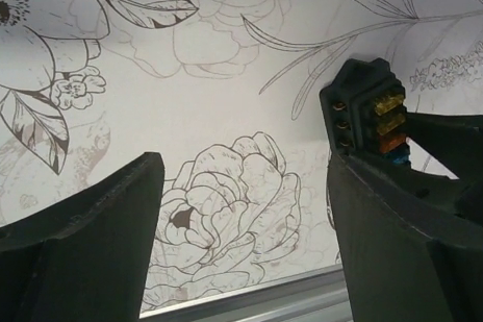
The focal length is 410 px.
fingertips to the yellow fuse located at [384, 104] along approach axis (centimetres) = 7.7
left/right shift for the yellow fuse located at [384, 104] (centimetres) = right by 8.7
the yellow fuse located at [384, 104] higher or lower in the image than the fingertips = higher
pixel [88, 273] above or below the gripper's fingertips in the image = below
